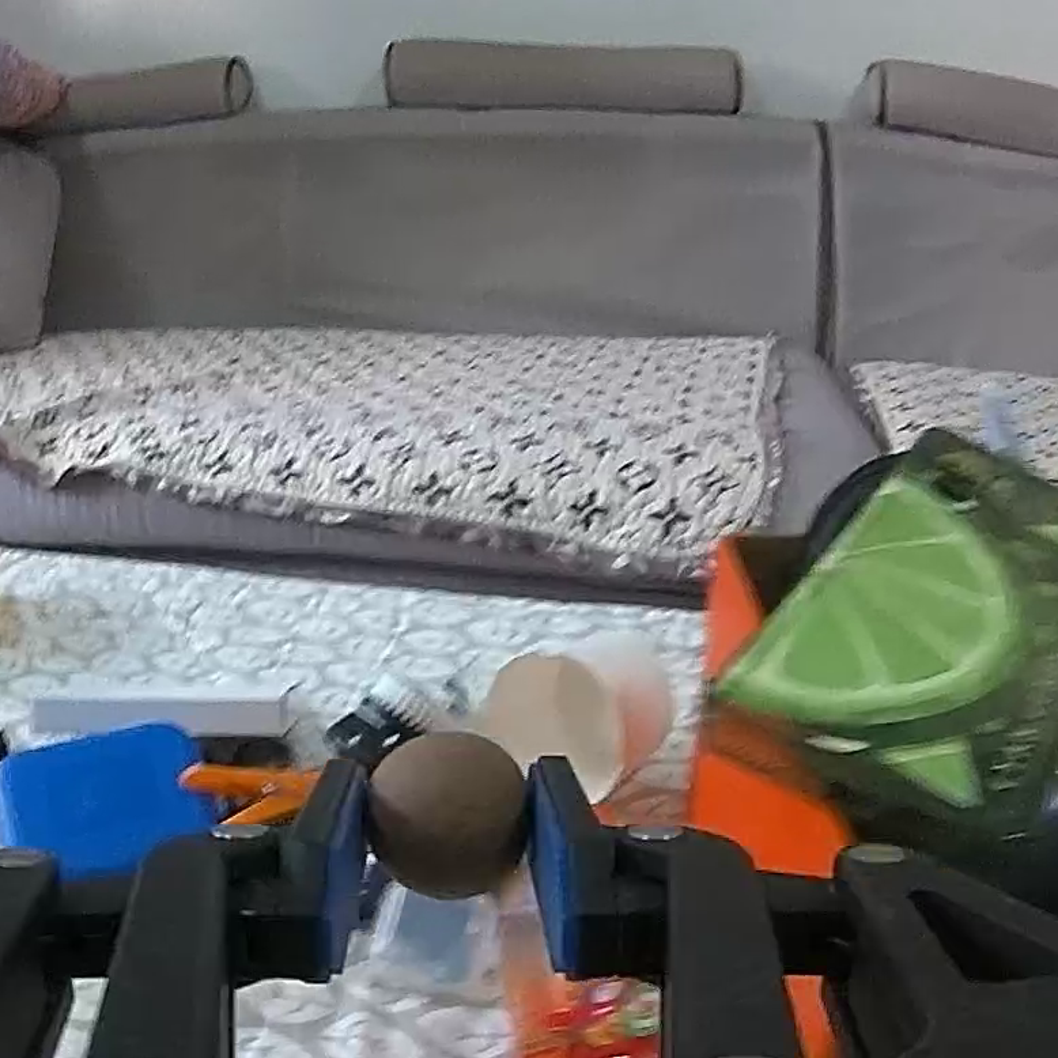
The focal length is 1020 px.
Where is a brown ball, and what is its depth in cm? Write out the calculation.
Location: (446, 815)
Edges: (369, 815), (524, 815)
Apparent size = 524 − 369 = 155 px
True size ≈ 1.6 cm
Distance from the camera = focal length × true size ÷ apparent size = 1020 × 1.6 ÷ 155 = 10.5 cm
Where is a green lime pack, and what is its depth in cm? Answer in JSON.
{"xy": [926, 662], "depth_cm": 15.4}
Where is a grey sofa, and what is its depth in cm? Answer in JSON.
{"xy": [437, 241], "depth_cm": 118.3}
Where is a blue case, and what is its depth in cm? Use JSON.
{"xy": [97, 798], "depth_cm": 23.4}
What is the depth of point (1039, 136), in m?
1.01
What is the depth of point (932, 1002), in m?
0.06
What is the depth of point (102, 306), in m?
1.27
